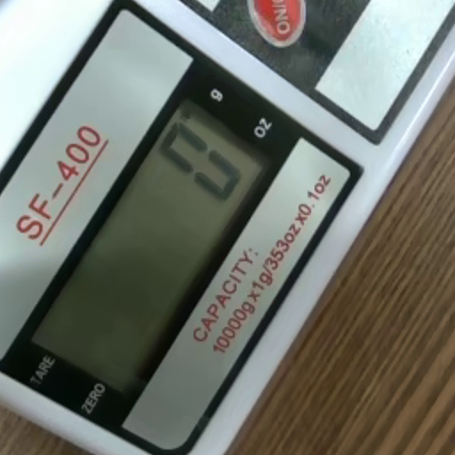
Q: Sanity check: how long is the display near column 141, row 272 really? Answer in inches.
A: 2.0 in
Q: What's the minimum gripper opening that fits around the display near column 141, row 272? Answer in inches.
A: 0.8 in
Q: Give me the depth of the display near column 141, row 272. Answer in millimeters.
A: 106 mm
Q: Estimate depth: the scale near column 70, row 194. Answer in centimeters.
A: 10.2 cm
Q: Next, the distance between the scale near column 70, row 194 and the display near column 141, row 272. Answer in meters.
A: 0.019 m
